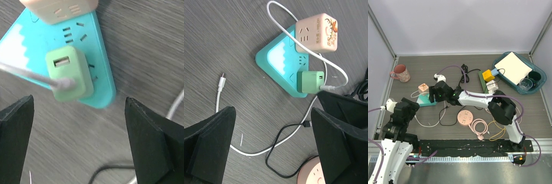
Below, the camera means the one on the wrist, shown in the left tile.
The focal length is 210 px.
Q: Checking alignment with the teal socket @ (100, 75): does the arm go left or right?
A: right
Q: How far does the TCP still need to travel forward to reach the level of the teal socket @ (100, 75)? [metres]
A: 0.045 m
